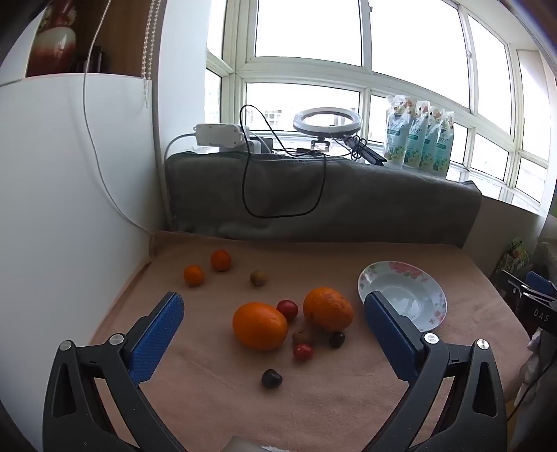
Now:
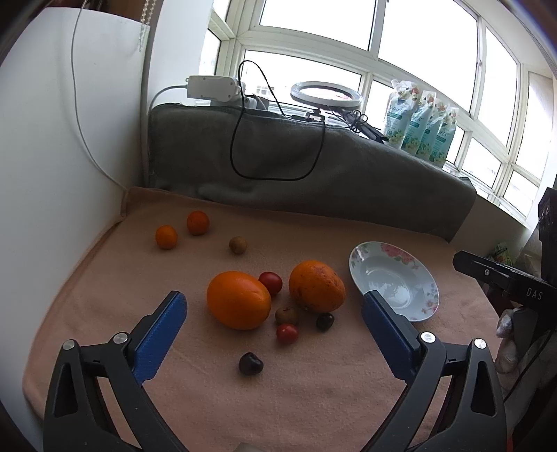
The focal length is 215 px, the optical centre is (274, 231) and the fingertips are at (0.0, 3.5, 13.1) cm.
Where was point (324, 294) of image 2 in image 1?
[333, 316]
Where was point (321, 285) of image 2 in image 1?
[329, 309]
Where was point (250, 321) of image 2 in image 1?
[270, 343]
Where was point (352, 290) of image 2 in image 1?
[360, 310]
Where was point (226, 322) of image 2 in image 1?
[249, 344]
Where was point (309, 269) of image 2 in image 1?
[319, 295]
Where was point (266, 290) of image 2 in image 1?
[282, 316]
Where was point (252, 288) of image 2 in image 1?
[270, 315]
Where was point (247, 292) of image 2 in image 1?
[266, 319]
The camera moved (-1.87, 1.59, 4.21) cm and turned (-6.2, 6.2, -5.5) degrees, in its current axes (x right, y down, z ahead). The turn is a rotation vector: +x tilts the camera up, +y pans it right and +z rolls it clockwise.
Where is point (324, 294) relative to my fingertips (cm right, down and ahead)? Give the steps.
In image 1: (333, 316)
Lens distortion: too large to triangulate
Depth by eye ≈ 23.7 cm
Right of the camera ≈ 5.9 cm
Down from the camera ≈ 7.4 cm
Offset = (right, down, depth) - fingertips = (5.9, 7.4, 23.7) - (0.0, 3.5, 13.1) = (5.9, 3.9, 10.6) cm
Would closing now pinch that exact spot? no
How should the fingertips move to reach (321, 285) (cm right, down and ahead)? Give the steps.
In image 1: (329, 309)
Lens distortion: too large to triangulate
Depth by eye ≈ 23.7 cm
Right of the camera ≈ 5.4 cm
Down from the camera ≈ 6.3 cm
Offset = (right, down, depth) - fingertips = (5.4, 6.3, 23.7) - (0.0, 3.5, 13.1) = (5.4, 2.8, 10.6) cm
Would closing now pinch that exact spot? no
